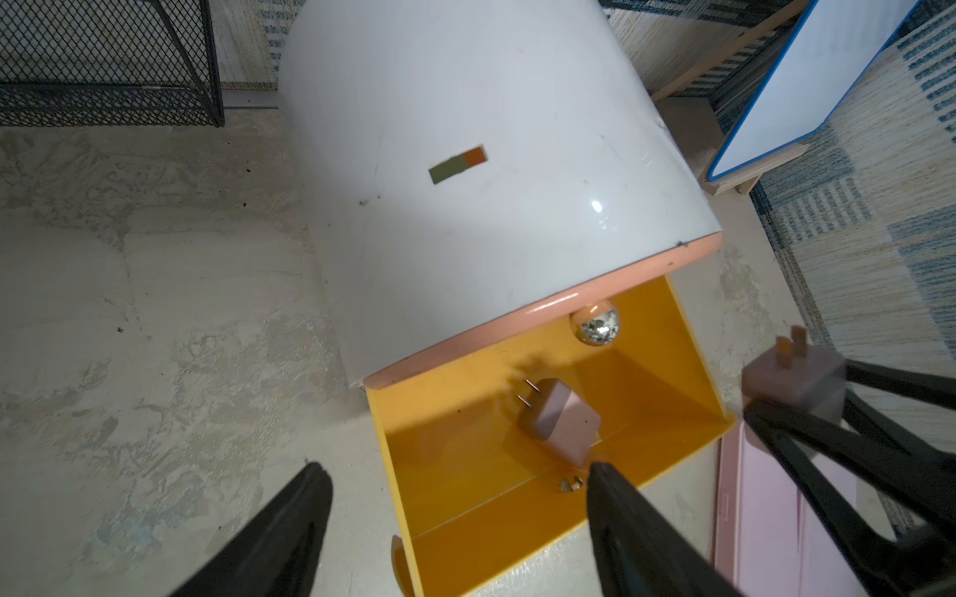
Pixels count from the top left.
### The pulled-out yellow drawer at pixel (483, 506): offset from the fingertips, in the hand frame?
Right: 0.014 metres, then down: 0.141 metres, then forward: 0.080 metres.

